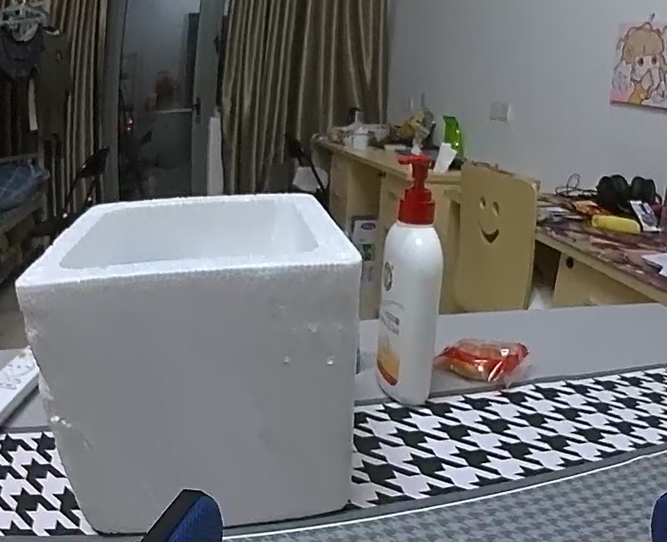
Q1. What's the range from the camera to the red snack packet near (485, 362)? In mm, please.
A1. 447 millimeters.

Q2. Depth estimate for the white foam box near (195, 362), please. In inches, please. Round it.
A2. 10 inches.

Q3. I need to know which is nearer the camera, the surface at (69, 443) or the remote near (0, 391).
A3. The surface at (69, 443).

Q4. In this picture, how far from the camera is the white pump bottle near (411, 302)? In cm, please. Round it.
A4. 39 centimeters.

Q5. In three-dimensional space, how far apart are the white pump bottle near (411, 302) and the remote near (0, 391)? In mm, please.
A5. 362 millimeters.

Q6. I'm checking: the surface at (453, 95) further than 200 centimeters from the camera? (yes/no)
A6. Yes.

